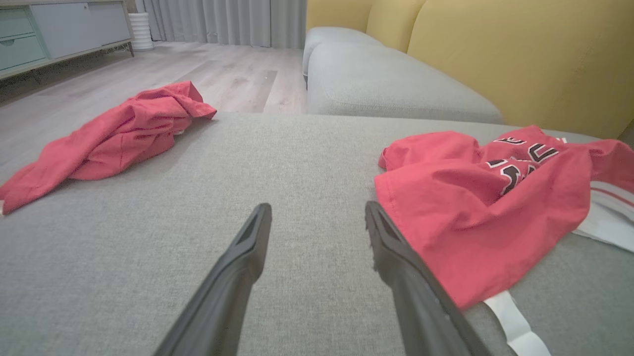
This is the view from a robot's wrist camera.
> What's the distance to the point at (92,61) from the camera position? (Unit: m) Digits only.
2.217
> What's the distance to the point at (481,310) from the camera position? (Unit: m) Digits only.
0.181
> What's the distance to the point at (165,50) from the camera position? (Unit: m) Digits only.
2.803
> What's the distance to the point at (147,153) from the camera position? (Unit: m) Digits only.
0.296
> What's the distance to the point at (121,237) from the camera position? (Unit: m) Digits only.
0.208
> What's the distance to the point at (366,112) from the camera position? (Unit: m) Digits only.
0.672
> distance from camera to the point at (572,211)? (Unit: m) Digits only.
0.230
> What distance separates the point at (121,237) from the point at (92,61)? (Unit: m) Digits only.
3.112
